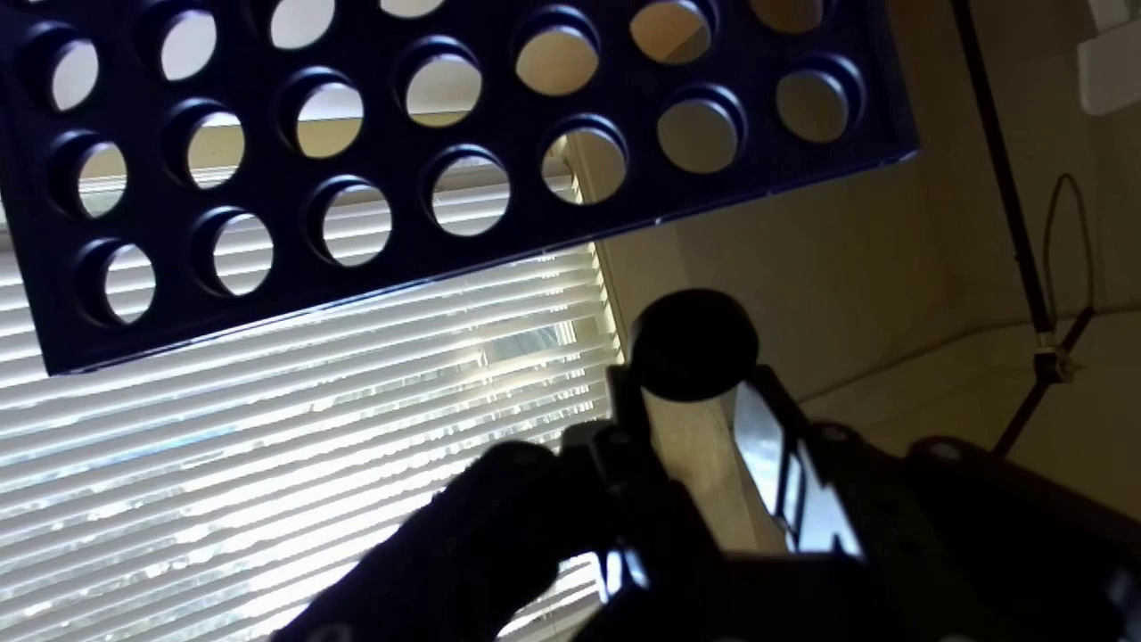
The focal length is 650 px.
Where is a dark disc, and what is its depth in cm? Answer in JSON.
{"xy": [695, 339], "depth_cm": 16.7}
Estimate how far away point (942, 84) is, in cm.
103.1
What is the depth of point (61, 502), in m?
0.569
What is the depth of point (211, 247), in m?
0.200
